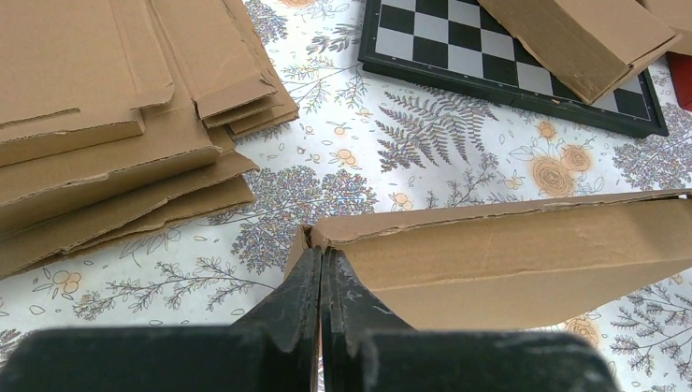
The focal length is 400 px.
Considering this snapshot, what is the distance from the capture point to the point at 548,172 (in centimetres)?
37.8

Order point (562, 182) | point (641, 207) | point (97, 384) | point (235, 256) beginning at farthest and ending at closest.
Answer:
1. point (562, 182)
2. point (235, 256)
3. point (641, 207)
4. point (97, 384)

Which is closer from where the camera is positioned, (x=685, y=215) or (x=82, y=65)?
(x=685, y=215)

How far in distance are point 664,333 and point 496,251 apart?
0.257m

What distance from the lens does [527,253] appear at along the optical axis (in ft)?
0.572

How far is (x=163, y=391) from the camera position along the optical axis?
0.029 m

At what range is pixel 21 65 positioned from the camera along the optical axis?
29.4 cm

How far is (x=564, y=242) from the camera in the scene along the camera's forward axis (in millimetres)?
181

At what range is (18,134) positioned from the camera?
26.6 centimetres

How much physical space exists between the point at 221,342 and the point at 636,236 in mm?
216

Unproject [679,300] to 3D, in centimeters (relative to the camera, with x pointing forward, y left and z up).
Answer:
(34.0, -27.9, -8.8)

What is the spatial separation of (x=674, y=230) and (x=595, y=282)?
4.5cm

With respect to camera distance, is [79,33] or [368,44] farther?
[368,44]

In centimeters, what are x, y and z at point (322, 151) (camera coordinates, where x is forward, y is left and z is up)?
(33.7, 2.0, 3.7)

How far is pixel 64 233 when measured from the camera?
0.716 feet

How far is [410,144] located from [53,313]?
0.960 ft

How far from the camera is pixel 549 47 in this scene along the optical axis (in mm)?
404

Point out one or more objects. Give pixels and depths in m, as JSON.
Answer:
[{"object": "box", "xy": [533, 260], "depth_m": 0.173}]
